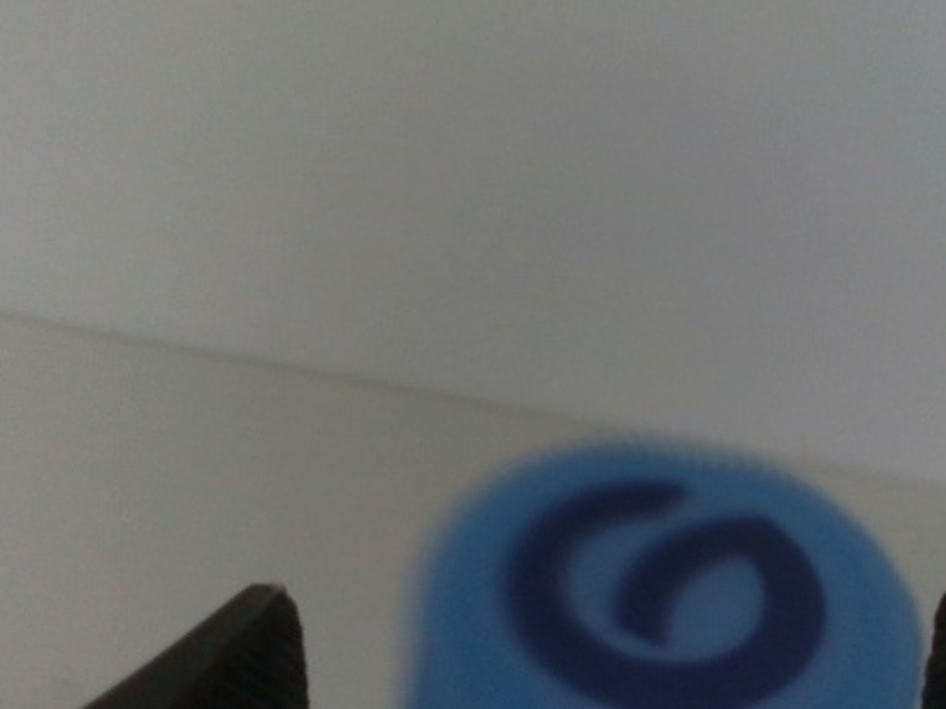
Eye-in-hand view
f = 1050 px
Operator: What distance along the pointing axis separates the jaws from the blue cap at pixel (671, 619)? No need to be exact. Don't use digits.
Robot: Fourteen centimetres.
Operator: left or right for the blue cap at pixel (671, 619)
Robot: Right.
